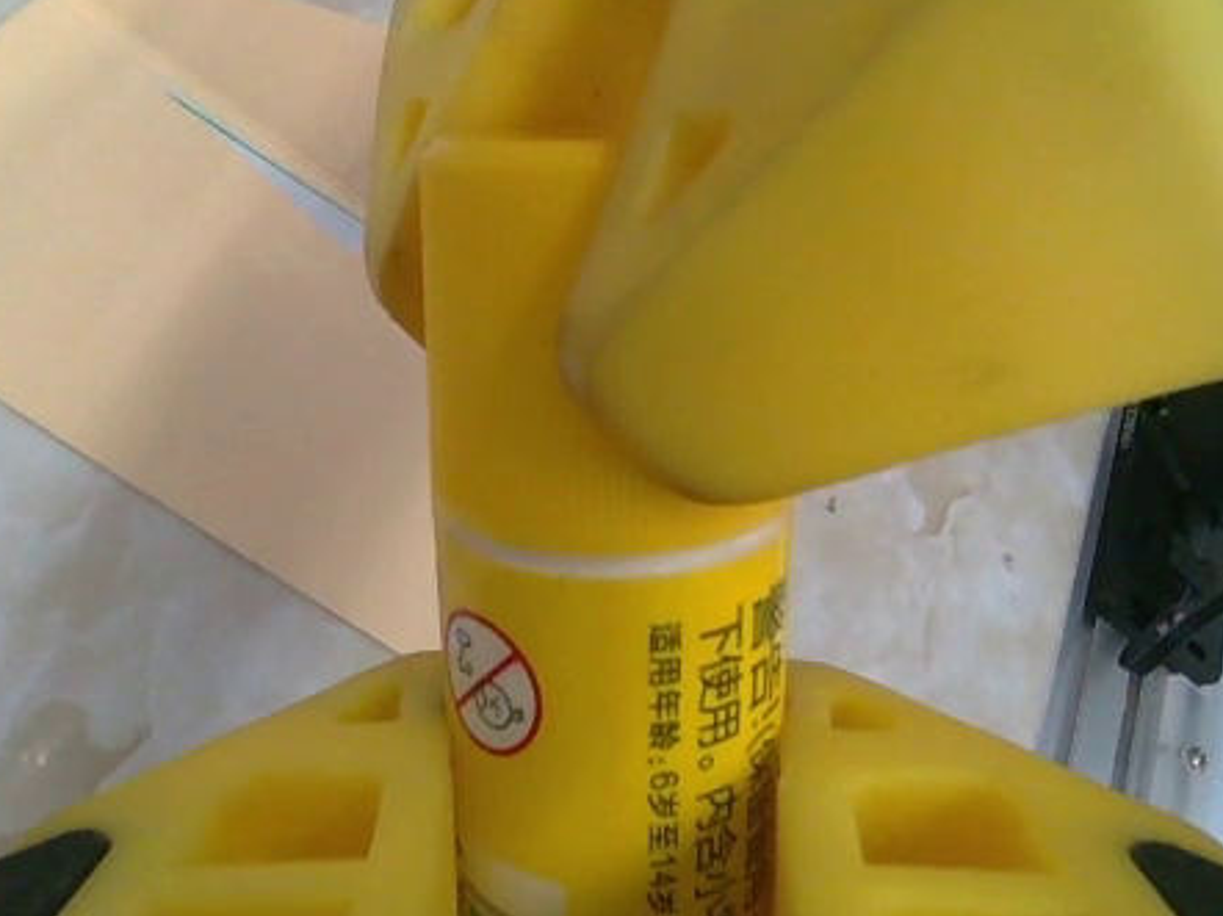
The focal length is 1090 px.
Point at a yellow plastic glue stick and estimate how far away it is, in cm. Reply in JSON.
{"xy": [610, 607], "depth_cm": 6.6}
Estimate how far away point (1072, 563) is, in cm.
43.5
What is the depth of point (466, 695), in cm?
7.3
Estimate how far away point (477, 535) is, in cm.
6.8
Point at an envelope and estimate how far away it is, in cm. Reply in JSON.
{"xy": [51, 222], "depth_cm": 29.1}
